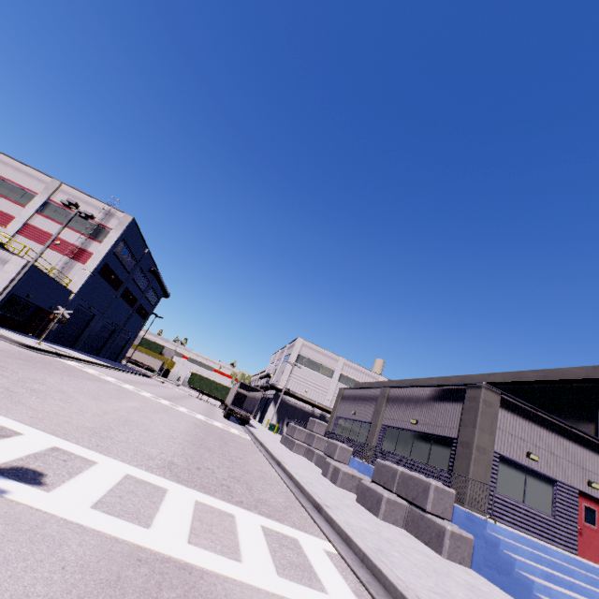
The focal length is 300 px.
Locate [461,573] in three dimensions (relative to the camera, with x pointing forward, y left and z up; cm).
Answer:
(789, -428, -721)

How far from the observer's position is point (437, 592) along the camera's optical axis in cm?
561

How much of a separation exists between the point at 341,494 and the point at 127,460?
30.0 feet

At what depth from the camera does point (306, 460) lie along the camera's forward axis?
20281 mm

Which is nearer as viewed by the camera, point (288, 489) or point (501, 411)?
point (288, 489)

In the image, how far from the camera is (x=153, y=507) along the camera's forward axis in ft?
15.8

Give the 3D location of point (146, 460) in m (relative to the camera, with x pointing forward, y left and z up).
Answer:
(6.96, 3.55, -3.75)

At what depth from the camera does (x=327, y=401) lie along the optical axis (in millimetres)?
48812

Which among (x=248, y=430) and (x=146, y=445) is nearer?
(x=146, y=445)

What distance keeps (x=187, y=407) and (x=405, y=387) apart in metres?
17.8

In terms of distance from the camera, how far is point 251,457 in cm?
1390

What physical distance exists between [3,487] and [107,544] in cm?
152

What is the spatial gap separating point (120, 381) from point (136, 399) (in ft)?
25.6

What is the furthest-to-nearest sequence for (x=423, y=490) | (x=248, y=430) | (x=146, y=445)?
1. (x=248, y=430)
2. (x=423, y=490)
3. (x=146, y=445)

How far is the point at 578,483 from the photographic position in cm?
1341

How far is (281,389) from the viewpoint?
152 feet

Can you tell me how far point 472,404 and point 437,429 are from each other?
251cm

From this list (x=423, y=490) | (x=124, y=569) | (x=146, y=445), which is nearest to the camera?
(x=124, y=569)

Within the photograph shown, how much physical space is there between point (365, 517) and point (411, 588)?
4991 mm

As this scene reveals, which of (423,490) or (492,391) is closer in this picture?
(423,490)

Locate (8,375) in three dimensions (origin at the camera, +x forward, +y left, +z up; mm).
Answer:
(9469, 9188, -2412)

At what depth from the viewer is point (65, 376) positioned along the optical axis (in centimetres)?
1400

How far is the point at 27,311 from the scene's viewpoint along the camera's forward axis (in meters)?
24.7
